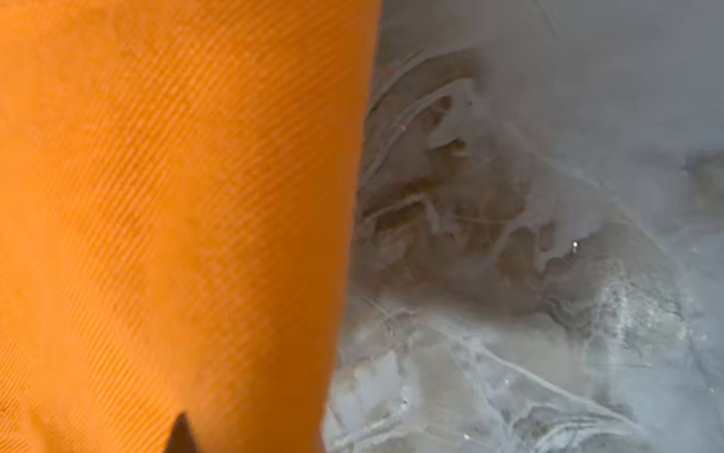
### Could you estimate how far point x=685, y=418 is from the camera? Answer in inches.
9.7 inches.

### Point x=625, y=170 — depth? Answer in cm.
22.3 centimeters.

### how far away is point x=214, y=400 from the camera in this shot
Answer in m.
0.074 meters.

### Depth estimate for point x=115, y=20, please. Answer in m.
0.079 meters.

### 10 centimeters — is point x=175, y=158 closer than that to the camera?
Yes.

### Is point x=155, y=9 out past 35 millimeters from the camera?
Yes.

